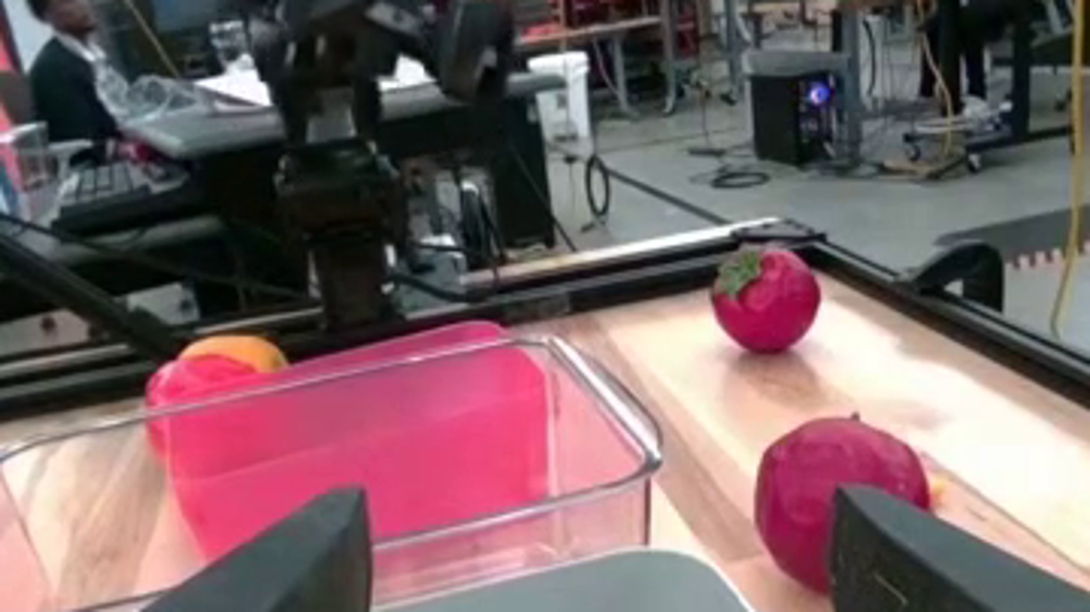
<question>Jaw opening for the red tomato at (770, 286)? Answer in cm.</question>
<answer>6.5</answer>
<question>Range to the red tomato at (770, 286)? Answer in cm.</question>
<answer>61.0</answer>
